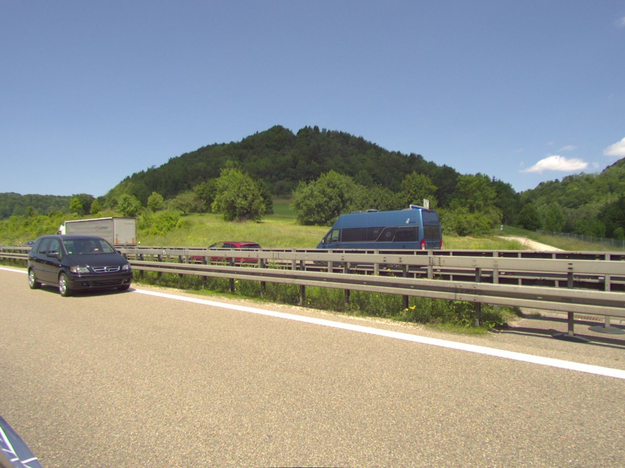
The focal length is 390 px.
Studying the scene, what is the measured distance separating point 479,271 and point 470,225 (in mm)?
7505

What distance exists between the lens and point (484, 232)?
15.3 meters

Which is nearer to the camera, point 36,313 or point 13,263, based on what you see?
point 36,313

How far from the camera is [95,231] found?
43.8m

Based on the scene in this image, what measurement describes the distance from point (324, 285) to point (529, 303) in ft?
12.5

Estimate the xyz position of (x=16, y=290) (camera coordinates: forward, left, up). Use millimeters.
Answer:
(11872, 9110, -1688)

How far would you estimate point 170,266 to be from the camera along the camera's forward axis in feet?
39.9

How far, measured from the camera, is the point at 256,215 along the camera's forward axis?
79.7 meters

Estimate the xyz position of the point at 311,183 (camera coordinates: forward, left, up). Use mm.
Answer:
(75552, 285, 9534)

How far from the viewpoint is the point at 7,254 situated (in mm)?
27970

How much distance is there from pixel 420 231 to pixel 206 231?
4396cm

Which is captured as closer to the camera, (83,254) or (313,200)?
(83,254)

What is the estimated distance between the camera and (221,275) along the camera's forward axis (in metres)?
10.4

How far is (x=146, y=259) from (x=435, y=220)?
459 inches

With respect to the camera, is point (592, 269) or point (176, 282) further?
point (176, 282)

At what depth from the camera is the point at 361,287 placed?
7572 mm

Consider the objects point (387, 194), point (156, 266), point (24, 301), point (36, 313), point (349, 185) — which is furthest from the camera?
point (349, 185)

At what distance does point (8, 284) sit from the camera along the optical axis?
13.6 meters

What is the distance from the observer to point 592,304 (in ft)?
17.2

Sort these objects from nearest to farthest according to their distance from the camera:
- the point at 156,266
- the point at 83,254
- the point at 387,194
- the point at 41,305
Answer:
1. the point at 41,305
2. the point at 83,254
3. the point at 156,266
4. the point at 387,194

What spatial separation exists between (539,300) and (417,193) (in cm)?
6383

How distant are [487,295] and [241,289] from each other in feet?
20.6

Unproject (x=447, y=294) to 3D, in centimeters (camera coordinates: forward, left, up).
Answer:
(650, -223, -97)
